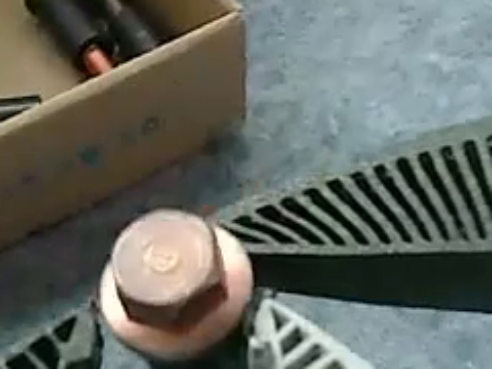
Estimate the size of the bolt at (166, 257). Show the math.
True span: about 1.5 cm
Opposite edges: (163, 211), (171, 325)
Apparent span = sqrt((171 - 163)^2 + (325 - 211)^2) = 114 px
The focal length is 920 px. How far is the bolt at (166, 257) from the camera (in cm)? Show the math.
Depth = focal length * true span / apparent span = 920 * 1.5 / 114 = 12.1 cm
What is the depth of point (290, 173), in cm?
31.7
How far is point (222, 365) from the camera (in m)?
0.130
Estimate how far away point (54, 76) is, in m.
0.356
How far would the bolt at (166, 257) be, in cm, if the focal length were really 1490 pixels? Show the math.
Depth = focal length * true span / apparent span = 1490 * 1.5 / 114 = 19.6 cm
